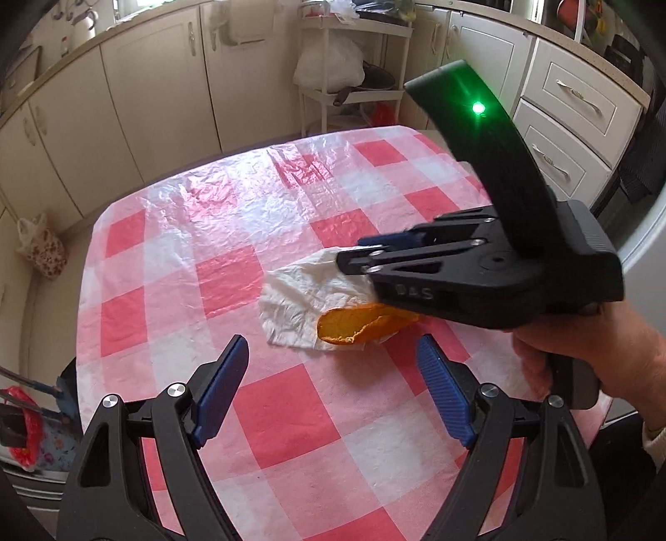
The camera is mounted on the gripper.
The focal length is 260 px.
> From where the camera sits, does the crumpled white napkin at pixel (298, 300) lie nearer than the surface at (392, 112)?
yes
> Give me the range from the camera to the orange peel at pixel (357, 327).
0.156 meters
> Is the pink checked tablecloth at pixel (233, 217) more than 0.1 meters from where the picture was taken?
yes
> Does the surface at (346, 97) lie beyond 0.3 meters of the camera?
yes
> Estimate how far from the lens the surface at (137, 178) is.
0.804 meters
